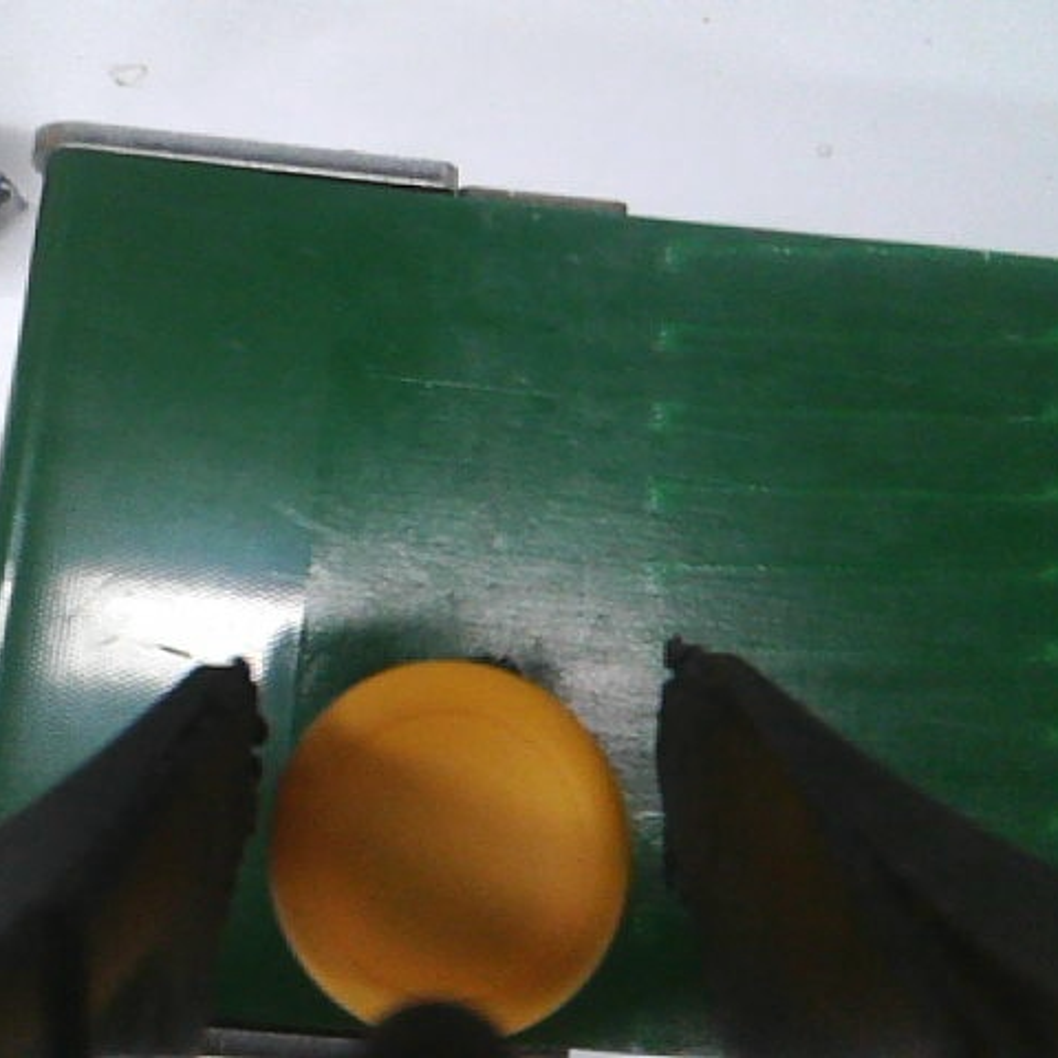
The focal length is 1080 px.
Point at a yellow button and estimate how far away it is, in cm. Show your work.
Position in the image: (450, 849)
Opposite edges: (274, 830), (628, 858)
Span in the image = sqrt((628 - 274)^2 + (858 - 830)^2) = 355 px
True span ≈ 4.5 cm
Depth = focal length * true span / span in the image = 1080 * 4.5 / 355 = 13.7 cm
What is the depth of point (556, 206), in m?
0.211
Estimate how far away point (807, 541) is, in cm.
19.9
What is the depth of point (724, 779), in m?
0.108
